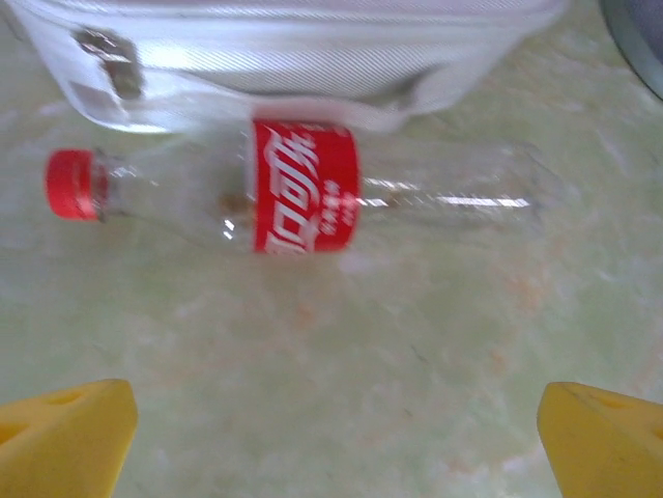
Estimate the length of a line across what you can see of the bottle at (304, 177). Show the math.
Actual span ≈ 5.8 cm
Opposite edges: (300, 253), (307, 123)
Apparent span = √((307 − 300)² + (253 − 123)²) = 130 px
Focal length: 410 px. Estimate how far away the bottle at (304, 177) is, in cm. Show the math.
Depth = focal length × actual span / apparent span = 410 × 5.8 / 130 = 18.3 cm
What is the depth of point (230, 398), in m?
0.20
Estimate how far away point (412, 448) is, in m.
0.22
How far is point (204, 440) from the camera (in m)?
0.20
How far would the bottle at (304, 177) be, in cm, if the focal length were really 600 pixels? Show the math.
Depth = focal length × actual span / apparent span = 600 × 5.8 / 130 = 26.8 cm
